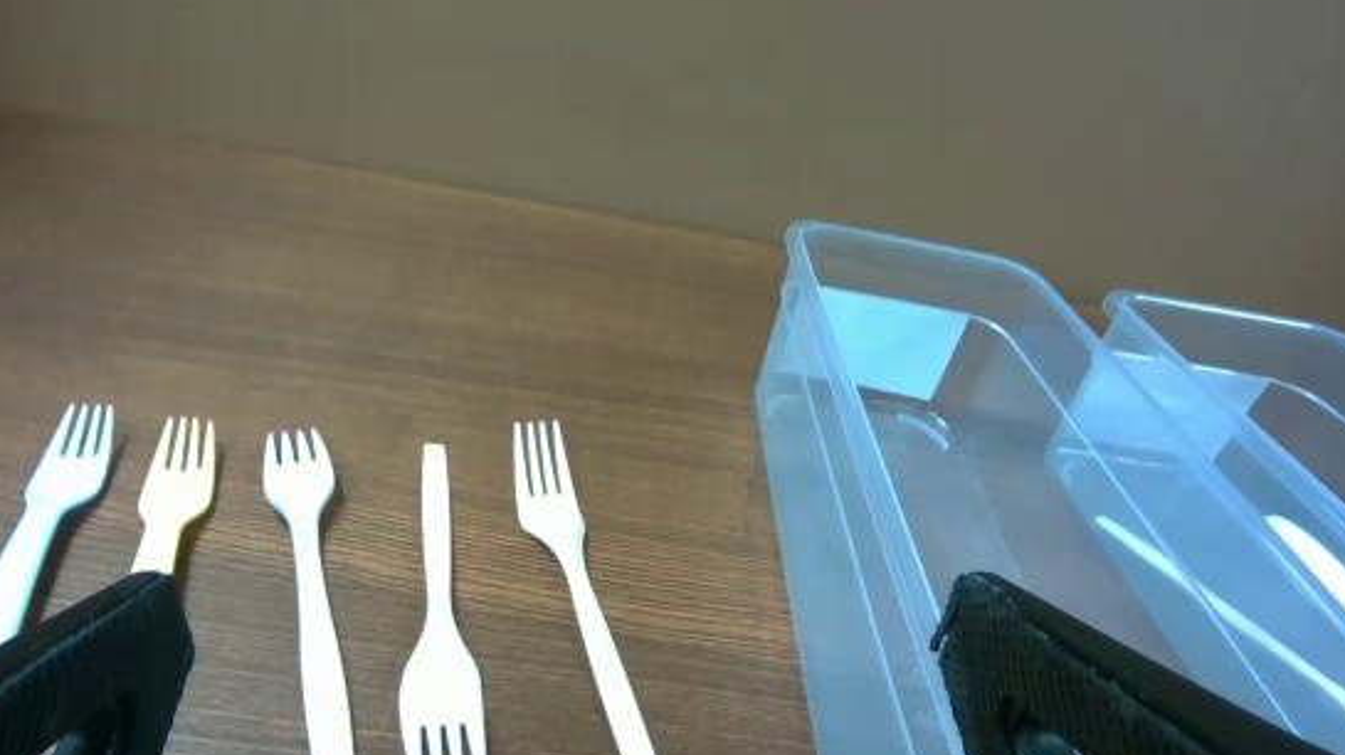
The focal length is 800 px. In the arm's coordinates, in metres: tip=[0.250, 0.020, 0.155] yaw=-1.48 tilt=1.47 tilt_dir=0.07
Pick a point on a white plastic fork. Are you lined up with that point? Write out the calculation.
White plastic fork: pixel (72, 465)
Where the gripper would land if lowered straight down: below the picture
Gap right in the picture ≈ -0.174 m
Gap up in the picture ≈ 0.178 m
Picture right, in the arm's axes = (cos(yaw), sin(yaw)) = (cos(-1.48), sin(-1.48)) = (0.091, -0.996)
Picture up, in the arm's axes = (-sin(yaw), cos(yaw)) = (0.996, 0.091)
Move = gap right × picture right + gap up × picture up = -0.174 × (0.091, -0.996) + 0.178 × (0.996, 0.091) = (0.161, 0.190) m
Goal = tip + move = (0.250, 0.020) + (0.161, 0.190) = (0.411, 0.210) m
Length of the move = √(0.161² + 0.190²) = 0.249 m
Lined up (within 0.02 m)? 0.249 ≥ 0.02, so no
